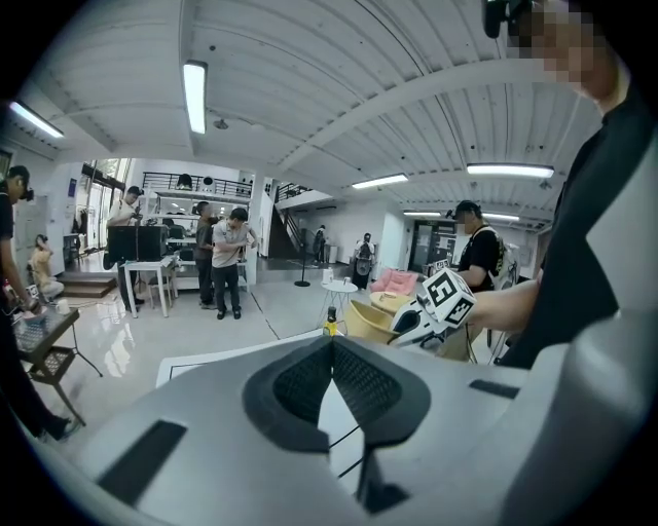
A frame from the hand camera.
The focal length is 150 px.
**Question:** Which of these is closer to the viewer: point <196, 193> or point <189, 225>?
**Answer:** point <196, 193>

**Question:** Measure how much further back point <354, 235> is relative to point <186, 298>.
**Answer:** approx. 3.1 m

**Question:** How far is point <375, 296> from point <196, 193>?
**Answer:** approx. 3.2 m

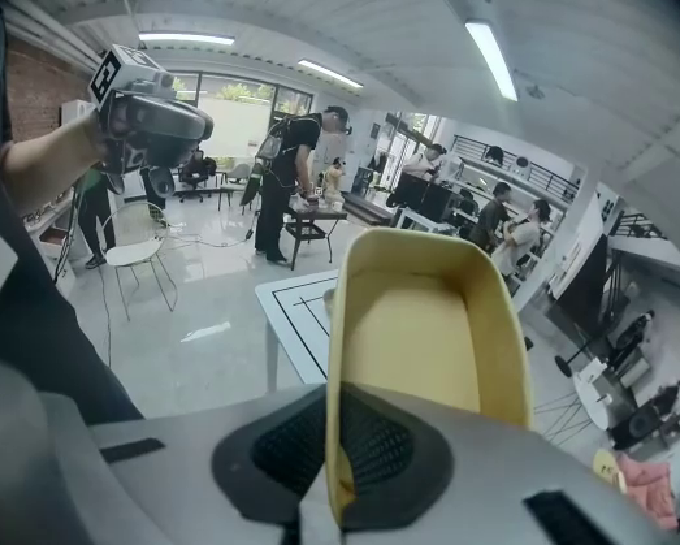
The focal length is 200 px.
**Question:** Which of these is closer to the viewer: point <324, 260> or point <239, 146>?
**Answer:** point <324, 260>

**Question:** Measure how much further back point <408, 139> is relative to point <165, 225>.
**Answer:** approx. 3.7 m

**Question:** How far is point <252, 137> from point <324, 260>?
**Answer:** approx. 3.7 m

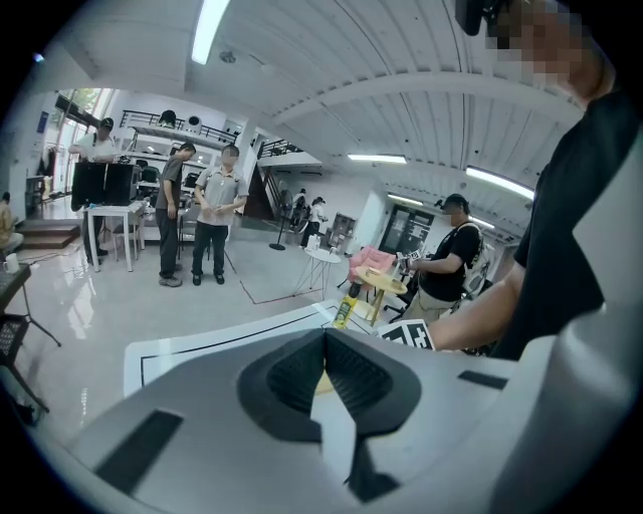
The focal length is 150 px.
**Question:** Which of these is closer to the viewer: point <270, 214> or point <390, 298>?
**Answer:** point <390, 298>

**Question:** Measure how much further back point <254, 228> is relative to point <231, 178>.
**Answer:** approx. 2.3 m

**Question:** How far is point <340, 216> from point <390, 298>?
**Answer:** approx. 3.1 m

